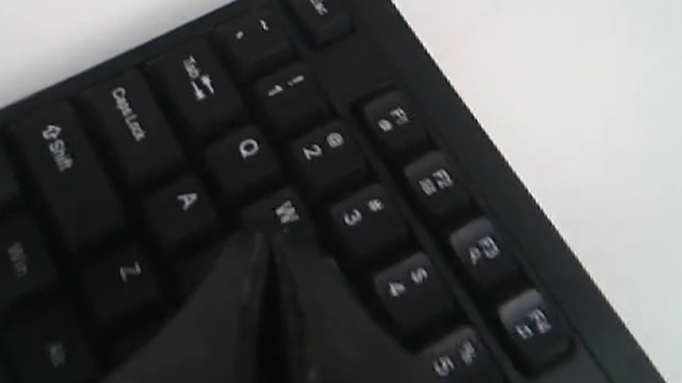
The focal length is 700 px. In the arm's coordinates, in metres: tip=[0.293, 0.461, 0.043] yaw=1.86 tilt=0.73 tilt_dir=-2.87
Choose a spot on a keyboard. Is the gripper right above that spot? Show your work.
Keyboard: at (55, 225)
Where the gripper would land: (257, 343)
Gap right in the picture ≈ -0.048 m
Gap up in the picture ≈ 0.025 m
Picture right, in the arm's axes = (cos(yaw), sin(yaw)) = (cos(1.86), sin(1.86)) = (-0.285, 0.958)
Picture up, in the arm's axes = (-sin(yaw), cos(yaw)) = (-0.958, -0.285)
Move = gap right × picture right + gap up × picture up = -0.048 × (-0.285, 0.958) + 0.025 × (-0.958, -0.285) = (-0.010, -0.053) m
New position = tip + move = (0.293, 0.461) + (-0.010, -0.053) = (0.283, 0.408) m
Distance to move = √((-0.010)² + (-0.053)²) = 0.054 m
Lined up (within 0.02 m)? 0.054 ≥ 0.02, so no
